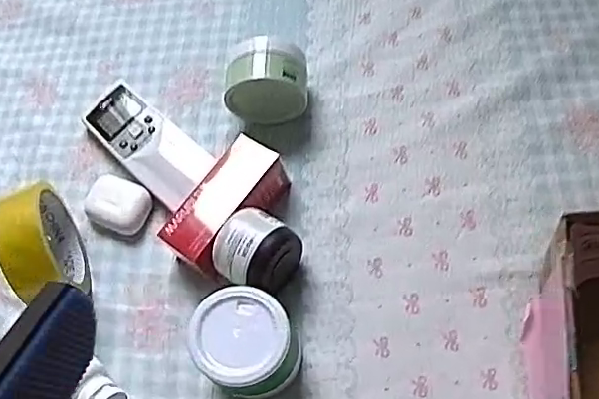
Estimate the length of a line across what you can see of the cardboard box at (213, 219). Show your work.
Actual size ≈ 10.6 cm
Opposite edges: (180, 257), (273, 151)
Apparent size = sqrt((273 - 180)^2 + (257 - 151)^2) = 141 px
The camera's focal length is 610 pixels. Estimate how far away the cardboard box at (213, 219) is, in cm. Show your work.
Depth = focal length * actual size / apparent size = 610 * 10.6 / 141 = 45.9 cm
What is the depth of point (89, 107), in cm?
55.4
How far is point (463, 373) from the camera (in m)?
0.391
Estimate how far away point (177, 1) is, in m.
0.620
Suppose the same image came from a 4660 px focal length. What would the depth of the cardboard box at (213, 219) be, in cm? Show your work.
Depth = focal length * actual size / apparent size = 4660 * 10.6 / 141 = 350.3 cm
